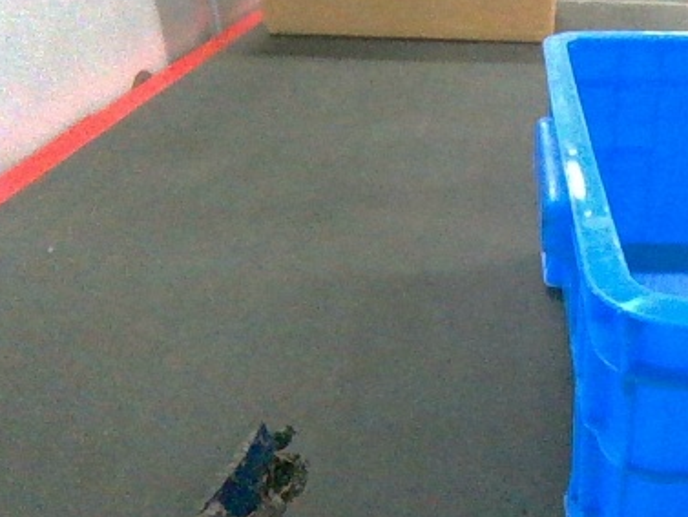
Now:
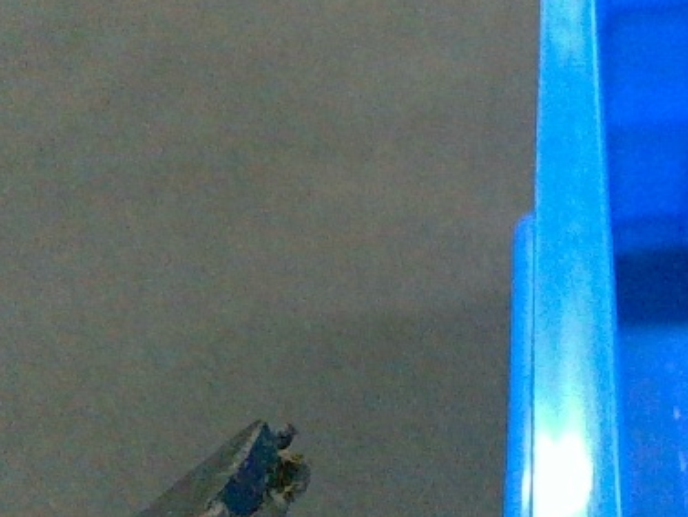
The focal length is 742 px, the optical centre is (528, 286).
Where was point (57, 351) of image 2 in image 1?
[201, 287]
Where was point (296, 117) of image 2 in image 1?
[354, 191]
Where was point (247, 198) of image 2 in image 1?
[324, 225]
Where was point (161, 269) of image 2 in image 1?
[269, 254]
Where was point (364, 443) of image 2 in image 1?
[415, 325]
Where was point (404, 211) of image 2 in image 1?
[432, 233]
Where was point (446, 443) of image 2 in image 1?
[467, 325]
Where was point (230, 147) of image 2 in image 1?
[310, 202]
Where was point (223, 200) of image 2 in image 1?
[308, 225]
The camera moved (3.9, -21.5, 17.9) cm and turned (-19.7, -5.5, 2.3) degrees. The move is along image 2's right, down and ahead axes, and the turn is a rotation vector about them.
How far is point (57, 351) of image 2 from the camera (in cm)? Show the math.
Same point in image 1: (201, 287)
Lens distortion: small
Without the rotation = (201, 287) rotated by (19.7, 5.5, -2.3) degrees = (263, 39)
Parallax in y = 39 - 351 = -312 px
Pixels from centre = 39 - 286 = -247 px
Depth = (focal length * move down - pixels from centre * move ahead) / parallax = (742 * (-21.5) - (-247) * 17.9) / (-312) = (-15953 - (-4421.3)) / (-312) = -11531.7 / (-312) = 37.0 cm
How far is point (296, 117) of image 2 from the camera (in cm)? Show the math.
Same point in image 1: (354, 191)
Lens distortion: small
Without the rotation = (354, 191) rotated by (19.7, 5.5, -2.3) degrees = (404, -81)
Parallax in y = -81 - 117 = -198 px
Pixels from centre = -81 - 286 = -367 px
Depth = (focal length * move down - pixels from centre * move ahead) / parallax = (742 * (-21.5) - (-367) * 17.9) / (-198) = (-15953 - (-6569.3)) / (-198) = -9383.7 / (-198) = 47.4 cm
